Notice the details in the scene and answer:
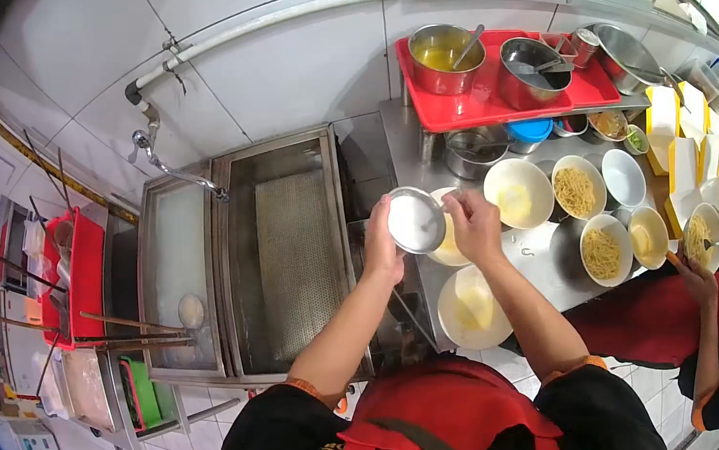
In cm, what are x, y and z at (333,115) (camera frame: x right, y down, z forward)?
(-7.0, -28.1, 72.8)

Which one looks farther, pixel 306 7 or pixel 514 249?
pixel 514 249

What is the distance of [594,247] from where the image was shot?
1.585ft

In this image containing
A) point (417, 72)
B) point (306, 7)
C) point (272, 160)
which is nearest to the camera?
point (306, 7)

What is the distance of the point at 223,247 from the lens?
0.661 meters

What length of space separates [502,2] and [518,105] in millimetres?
220

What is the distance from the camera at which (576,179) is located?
20.92 inches

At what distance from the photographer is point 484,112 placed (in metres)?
0.538

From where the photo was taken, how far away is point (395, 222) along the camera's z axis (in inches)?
18.63

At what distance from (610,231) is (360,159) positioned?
80.7 centimetres

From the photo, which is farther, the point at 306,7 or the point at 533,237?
the point at 533,237

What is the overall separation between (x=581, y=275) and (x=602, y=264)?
0.059 metres

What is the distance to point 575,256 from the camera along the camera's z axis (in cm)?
53.3

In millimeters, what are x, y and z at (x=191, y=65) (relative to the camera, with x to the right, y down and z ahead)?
(-359, -319, 477)

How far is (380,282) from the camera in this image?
16.70 inches

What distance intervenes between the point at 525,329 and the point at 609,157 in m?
0.517

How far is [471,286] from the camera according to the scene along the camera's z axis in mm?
532

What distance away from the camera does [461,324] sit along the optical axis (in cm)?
51.5

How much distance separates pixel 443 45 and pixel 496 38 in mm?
138

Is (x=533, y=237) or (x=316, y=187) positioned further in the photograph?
(x=316, y=187)

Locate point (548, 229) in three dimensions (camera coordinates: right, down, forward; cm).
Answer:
(40.9, 1.4, 55.4)

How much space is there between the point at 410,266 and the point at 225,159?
0.562 metres

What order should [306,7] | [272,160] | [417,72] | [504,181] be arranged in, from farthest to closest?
[272,160]
[504,181]
[417,72]
[306,7]
